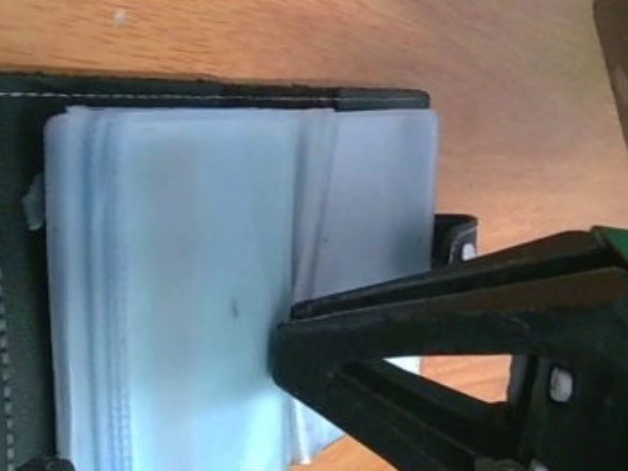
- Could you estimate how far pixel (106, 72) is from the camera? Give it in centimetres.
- 12.8 centimetres
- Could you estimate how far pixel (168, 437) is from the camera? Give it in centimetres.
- 13.8 centimetres
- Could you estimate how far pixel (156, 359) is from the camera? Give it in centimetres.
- 13.3 centimetres
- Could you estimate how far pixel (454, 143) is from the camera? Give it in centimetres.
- 25.8 centimetres
